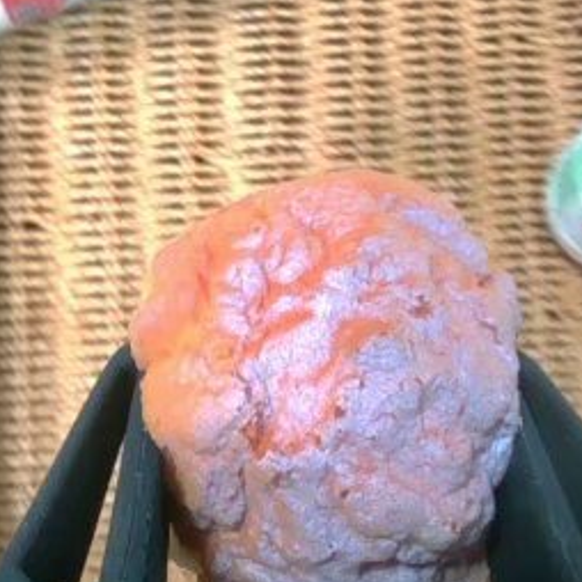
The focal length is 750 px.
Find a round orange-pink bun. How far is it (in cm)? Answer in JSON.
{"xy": [326, 324], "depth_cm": 8.4}
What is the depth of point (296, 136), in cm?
25.6
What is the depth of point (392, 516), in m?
0.09
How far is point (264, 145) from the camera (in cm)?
25.4
